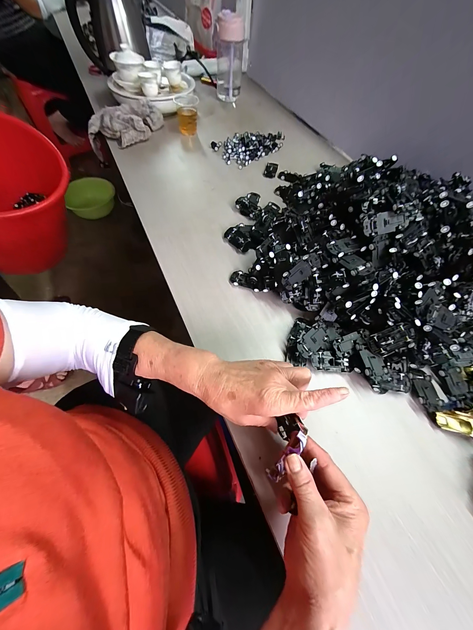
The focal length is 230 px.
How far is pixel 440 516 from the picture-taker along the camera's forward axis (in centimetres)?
27.2

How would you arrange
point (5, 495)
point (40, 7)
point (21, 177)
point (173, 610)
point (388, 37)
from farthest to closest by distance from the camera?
1. point (388, 37)
2. point (40, 7)
3. point (21, 177)
4. point (173, 610)
5. point (5, 495)

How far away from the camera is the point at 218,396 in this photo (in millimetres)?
247

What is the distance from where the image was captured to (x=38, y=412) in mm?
186

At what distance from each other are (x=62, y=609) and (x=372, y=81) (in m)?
1.868

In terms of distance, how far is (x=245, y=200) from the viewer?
51.0 cm

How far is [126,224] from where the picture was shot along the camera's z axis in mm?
1408

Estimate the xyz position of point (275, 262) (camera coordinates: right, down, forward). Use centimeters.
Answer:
(6.5, -8.7, 38.4)

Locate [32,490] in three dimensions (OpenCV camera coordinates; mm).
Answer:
(-133, 115, 152)

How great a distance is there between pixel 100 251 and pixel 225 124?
1.001 m

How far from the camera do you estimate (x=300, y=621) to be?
0.596 feet

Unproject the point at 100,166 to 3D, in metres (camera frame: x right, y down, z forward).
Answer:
(-0.896, -0.982, 1.530)

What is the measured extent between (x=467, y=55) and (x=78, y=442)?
196.8 cm

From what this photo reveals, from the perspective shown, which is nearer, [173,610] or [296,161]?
[173,610]

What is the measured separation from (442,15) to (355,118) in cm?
41.6

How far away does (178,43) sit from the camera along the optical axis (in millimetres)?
902

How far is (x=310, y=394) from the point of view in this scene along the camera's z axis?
0.785 ft

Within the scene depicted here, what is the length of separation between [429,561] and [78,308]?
509 mm

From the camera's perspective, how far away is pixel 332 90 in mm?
1187

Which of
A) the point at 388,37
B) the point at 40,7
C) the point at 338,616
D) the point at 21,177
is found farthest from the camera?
the point at 388,37

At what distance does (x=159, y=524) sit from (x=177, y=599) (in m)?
0.087

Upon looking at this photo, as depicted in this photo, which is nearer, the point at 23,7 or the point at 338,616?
the point at 338,616

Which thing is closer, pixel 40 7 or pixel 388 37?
pixel 40 7
